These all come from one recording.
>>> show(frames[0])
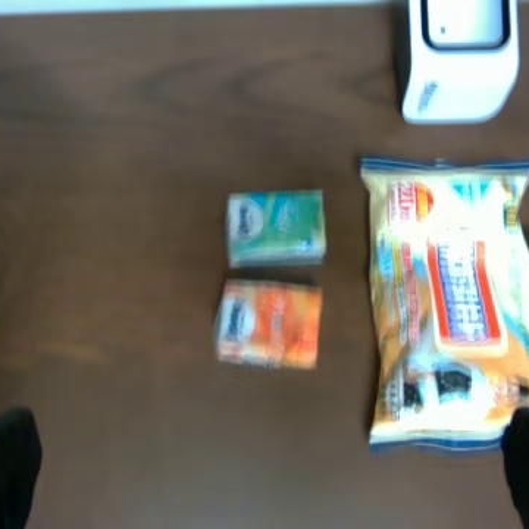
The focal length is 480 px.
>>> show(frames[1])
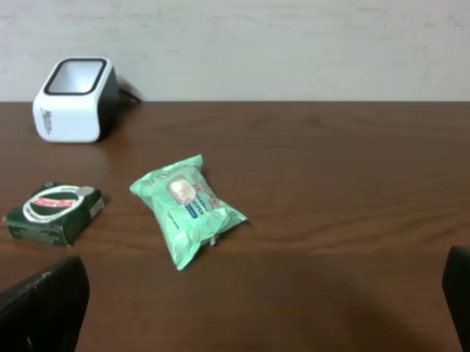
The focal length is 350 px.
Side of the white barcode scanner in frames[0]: right.
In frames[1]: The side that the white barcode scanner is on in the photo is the left.
